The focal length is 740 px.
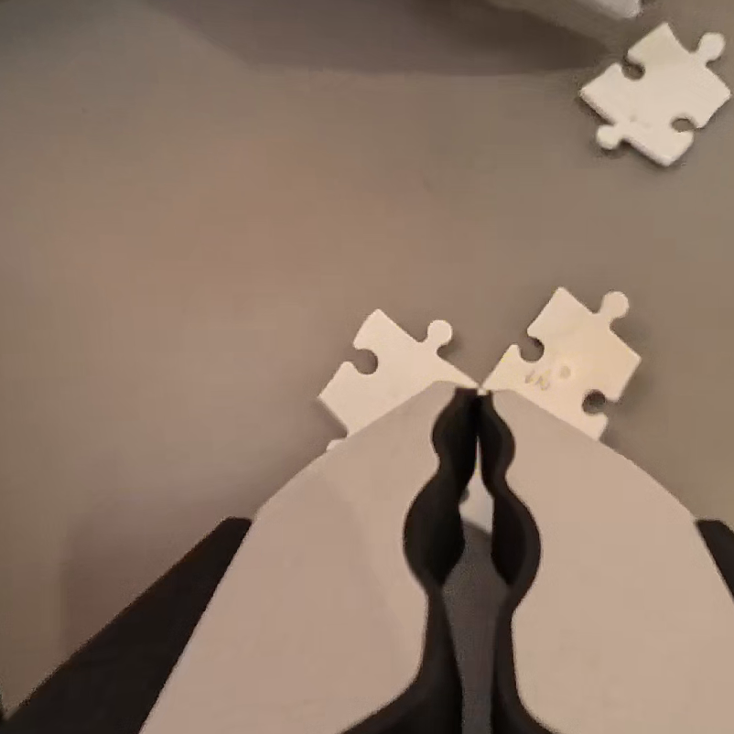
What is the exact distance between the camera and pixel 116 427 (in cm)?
18.2

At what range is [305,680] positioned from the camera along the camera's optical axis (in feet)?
0.234

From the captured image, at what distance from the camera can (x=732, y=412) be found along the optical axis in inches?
5.87

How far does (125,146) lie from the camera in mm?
207

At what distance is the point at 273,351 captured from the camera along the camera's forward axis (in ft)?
0.589

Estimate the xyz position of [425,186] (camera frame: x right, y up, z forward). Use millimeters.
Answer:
(17, 41, 185)

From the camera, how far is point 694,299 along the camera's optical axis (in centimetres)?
16.0

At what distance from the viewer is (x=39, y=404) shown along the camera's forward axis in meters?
0.188

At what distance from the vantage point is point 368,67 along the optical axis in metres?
0.199

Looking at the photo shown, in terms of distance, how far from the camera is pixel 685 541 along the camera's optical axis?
84 mm
